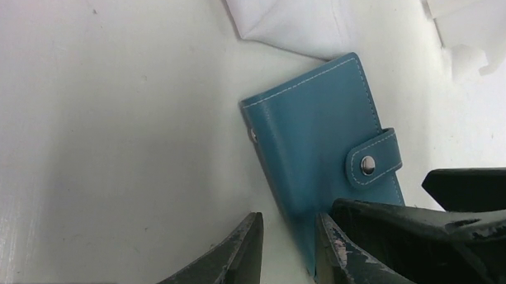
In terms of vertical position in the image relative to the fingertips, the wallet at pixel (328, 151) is further up.
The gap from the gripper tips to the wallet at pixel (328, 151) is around 3.8cm.
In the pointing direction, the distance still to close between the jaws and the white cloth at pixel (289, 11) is 7.9cm.
